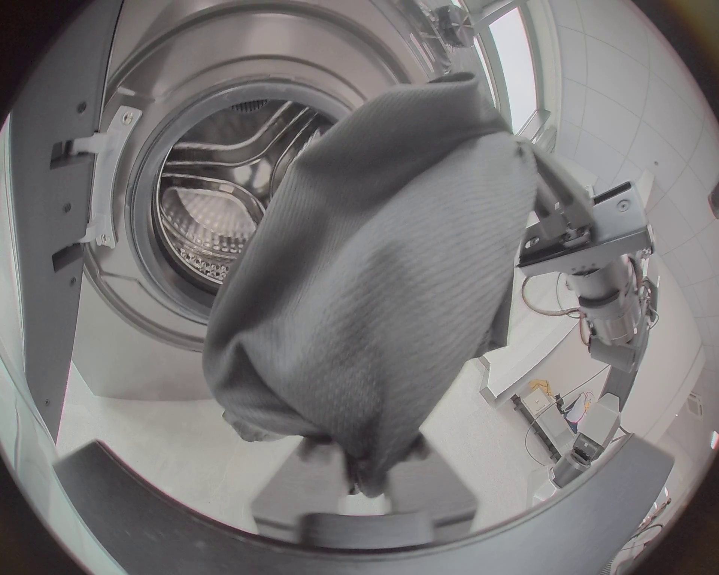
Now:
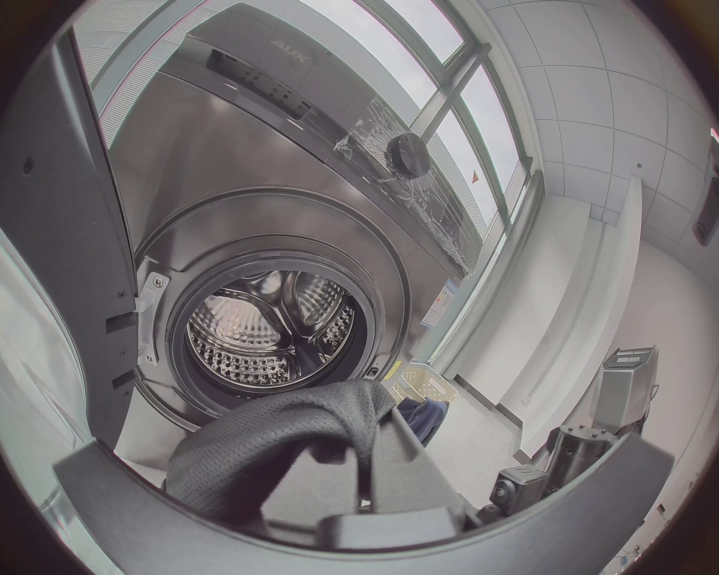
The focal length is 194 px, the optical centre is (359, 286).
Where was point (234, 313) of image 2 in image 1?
[215, 216]
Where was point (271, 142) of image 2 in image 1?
out of view
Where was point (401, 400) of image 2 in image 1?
hidden
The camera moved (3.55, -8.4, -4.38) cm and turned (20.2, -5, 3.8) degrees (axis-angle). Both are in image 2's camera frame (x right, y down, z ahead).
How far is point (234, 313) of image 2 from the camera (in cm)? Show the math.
Match in image 1: (215, 216)
Lens distortion: too large to triangulate
Depth by eye: about 48.3 cm
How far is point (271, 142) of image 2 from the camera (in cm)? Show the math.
Match in image 1: out of view, so can't triangulate
Depth by eye: about 15.4 cm
